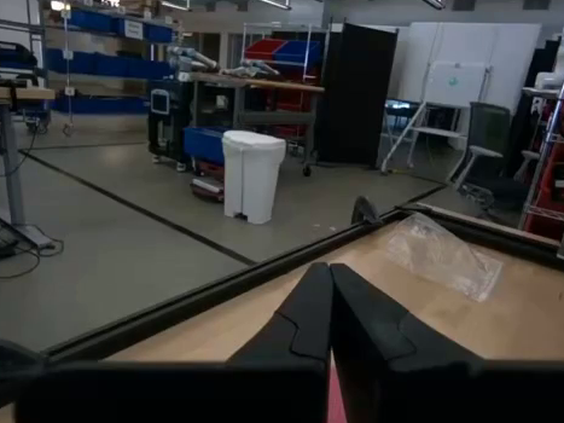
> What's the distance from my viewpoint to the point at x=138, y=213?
About 2.88 m
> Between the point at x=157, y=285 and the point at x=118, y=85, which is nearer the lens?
The point at x=157, y=285
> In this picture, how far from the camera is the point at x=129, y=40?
About 5.28 m
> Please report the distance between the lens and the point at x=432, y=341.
About 0.06 m
